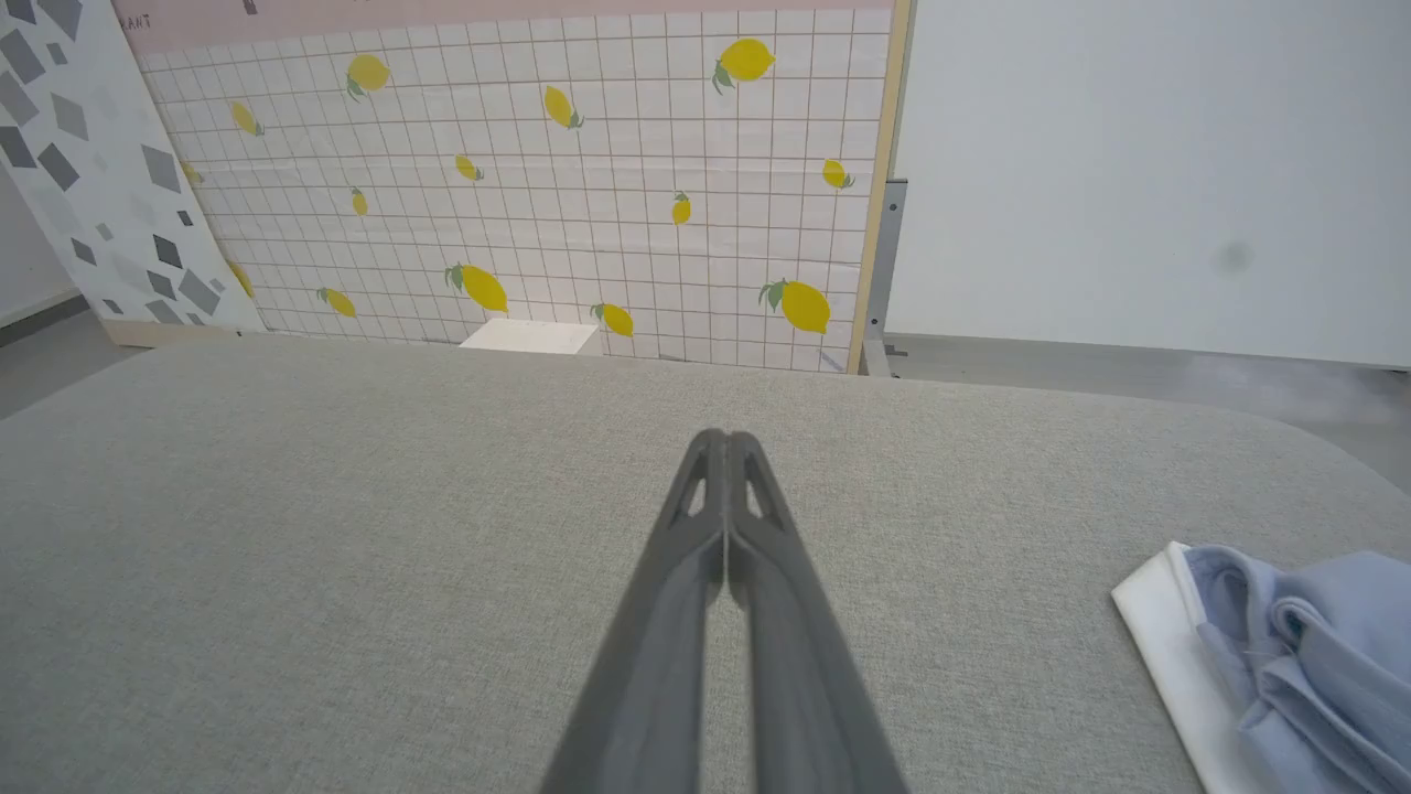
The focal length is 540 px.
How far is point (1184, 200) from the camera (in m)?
0.865
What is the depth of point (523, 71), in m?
0.796
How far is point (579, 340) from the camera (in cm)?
97.1
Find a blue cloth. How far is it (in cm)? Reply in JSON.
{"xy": [1305, 632], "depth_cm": 18.8}
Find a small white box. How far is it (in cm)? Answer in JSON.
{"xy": [507, 334], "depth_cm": 99.2}
